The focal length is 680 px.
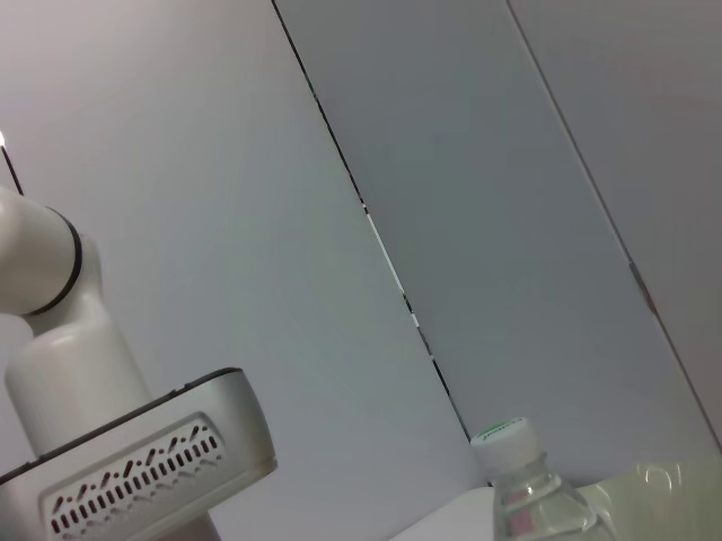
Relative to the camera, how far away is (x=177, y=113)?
87.9 cm

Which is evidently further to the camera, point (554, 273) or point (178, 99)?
point (178, 99)

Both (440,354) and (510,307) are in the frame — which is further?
(440,354)

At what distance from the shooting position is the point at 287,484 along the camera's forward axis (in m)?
0.84

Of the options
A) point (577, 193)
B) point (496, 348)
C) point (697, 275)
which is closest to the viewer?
point (697, 275)

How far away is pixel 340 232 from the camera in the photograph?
0.93 m

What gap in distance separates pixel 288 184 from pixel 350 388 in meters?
0.28

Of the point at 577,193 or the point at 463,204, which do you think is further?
the point at 463,204

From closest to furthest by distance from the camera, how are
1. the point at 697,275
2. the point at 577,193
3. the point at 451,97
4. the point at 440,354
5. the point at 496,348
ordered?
the point at 697,275 → the point at 577,193 → the point at 451,97 → the point at 496,348 → the point at 440,354

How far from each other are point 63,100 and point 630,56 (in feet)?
2.12

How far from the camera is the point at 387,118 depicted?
83.1 cm

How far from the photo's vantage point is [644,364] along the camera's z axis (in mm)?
616

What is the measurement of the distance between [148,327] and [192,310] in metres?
0.05

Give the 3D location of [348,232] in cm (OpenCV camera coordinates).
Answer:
(-2.8, -5.4, 93.4)

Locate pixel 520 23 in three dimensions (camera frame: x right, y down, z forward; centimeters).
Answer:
(13.3, -21.8, 60.2)

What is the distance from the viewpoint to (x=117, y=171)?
0.84 meters

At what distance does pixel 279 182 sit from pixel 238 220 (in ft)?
0.26

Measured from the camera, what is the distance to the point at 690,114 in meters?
0.49

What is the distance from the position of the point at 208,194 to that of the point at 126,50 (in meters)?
0.21

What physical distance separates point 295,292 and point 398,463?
0.26 meters

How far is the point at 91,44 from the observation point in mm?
857

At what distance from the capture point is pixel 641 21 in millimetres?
503

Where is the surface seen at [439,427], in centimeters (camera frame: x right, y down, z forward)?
(9.6, 21.1, 92.5)
